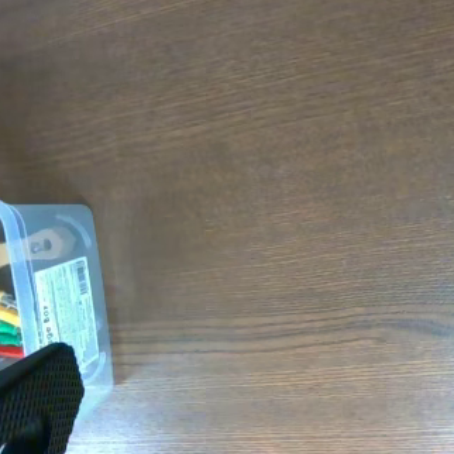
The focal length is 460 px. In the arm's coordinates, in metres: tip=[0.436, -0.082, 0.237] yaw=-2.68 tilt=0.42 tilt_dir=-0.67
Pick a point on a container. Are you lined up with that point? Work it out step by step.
Container: pixel (52, 285)
Where the gripper would land: (357, 231)
Gap right in the image ≈ -0.203 m
Gap up in the image ≈ -0.034 m
Image right, in the arm's axes = (cos(yaw), sin(yaw)) = (cos(-2.68), sin(-2.68)) = (-0.895, -0.445)
Image up, in the arm's axes = (-sin(yaw), cos(yaw)) = (0.445, -0.895)
Move = gap right × image right + gap up × image up = -0.203 × (-0.895, -0.445) + (-0.034) × (0.445, -0.895) = (0.167, 0.121) m
Goal = tip + move = (0.436, -0.082) + (0.167, 0.121) = (0.603, 0.039) m
Distance to move = √(0.167² + 0.121²) = 0.206 m
Lined up (within 0.02 m)? 0.206 ≥ 0.02, so no
